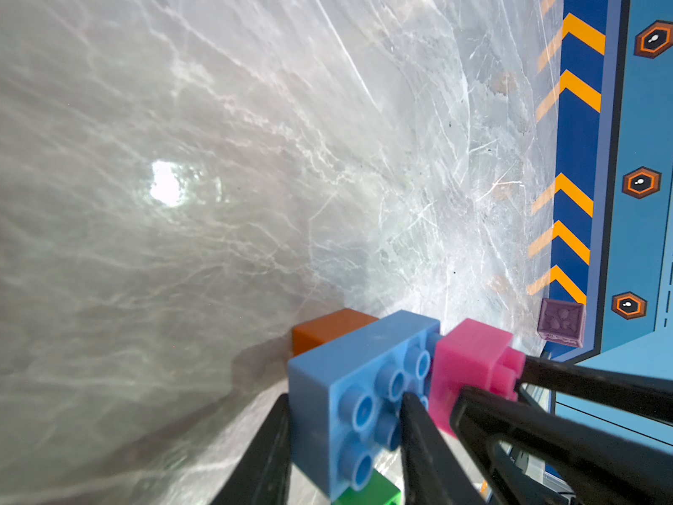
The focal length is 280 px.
Input: Which object has the greater depth, point (189, 113) or point (404, 304)?
Output: Of point (189, 113) and point (404, 304), the more remote from the camera is point (404, 304).
Input: How far does the camera sit from point (440, 422)?
Output: In this image, the depth of point (440, 422) is roughly 10.6 centimetres.
Input: Camera distance of point (579, 233)?
Output: The camera is separated from point (579, 233) by 50.4 centimetres.
Input: How far back from the lens is point (605, 272)?
Output: Point (605, 272) appears at a camera distance of 48.9 centimetres.
Input: Compute the depth of point (326, 314) in camera coordinates.
Output: The distance from the camera to point (326, 314) is 12.4 centimetres.
Input: Point (579, 233) and point (404, 304): distance?
Output: Going straight from point (579, 233) to point (404, 304) covers 53.6 centimetres.
